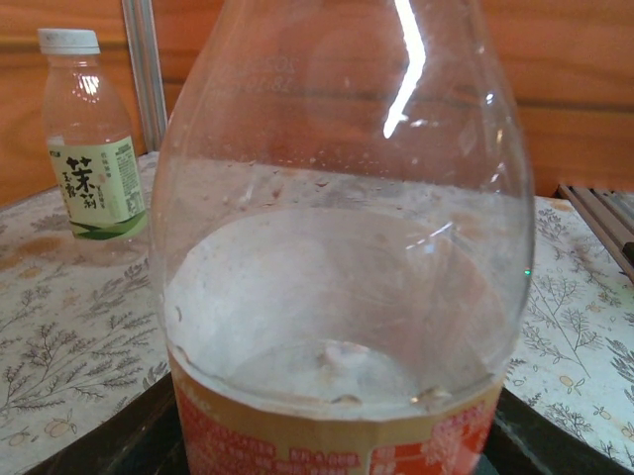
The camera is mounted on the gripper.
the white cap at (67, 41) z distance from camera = 29.3 cm.
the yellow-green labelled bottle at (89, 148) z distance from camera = 31.7 cm.
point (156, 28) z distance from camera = 67.0 cm.
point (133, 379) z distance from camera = 24.9 cm.
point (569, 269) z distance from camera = 38.7 cm.
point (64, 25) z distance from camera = 55.4 cm.
